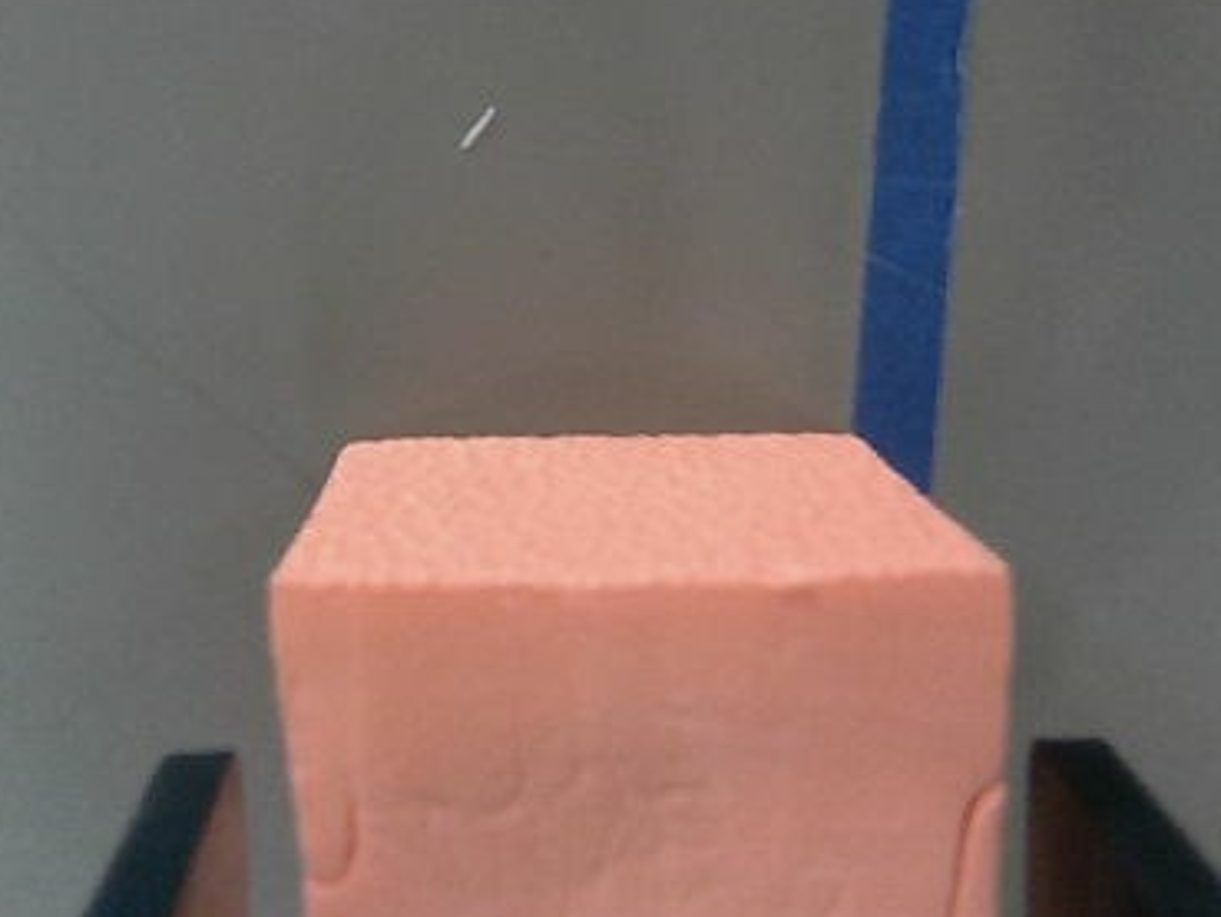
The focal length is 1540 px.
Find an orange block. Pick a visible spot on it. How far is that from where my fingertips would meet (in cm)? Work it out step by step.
Where the fingertips would meet: at (627, 803), depth ≈ 16.0 cm
Orange block: at (643, 706), depth ≈ 12.0 cm
Ahead = object depth - fingertip depth = 12.0 - 16.0 = -4.0 cm
Right of the fingertips ≈ -0.2 cm
Down from the fingertips ≈ -2.2 cm
Straight-line distance = √(ahead² + right² + down²) = √((-4.0)² + (-0.2)² + (-2.2)²) = 4.6 cm
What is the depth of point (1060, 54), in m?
0.18
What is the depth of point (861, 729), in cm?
11.9
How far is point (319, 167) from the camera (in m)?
0.18
